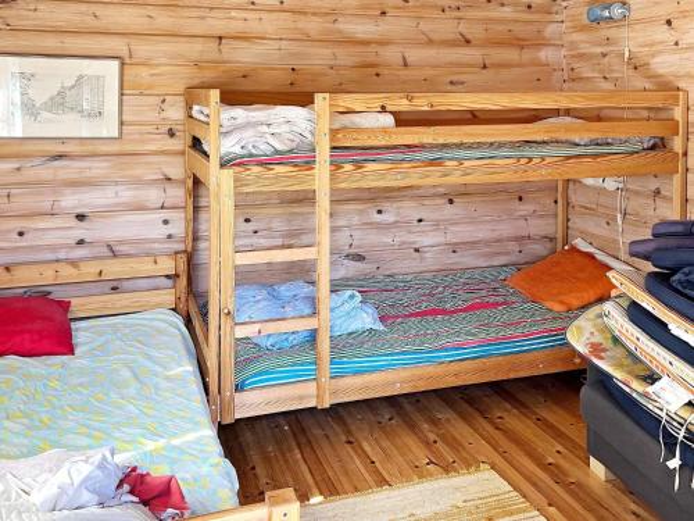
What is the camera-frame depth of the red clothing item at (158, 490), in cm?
163.3
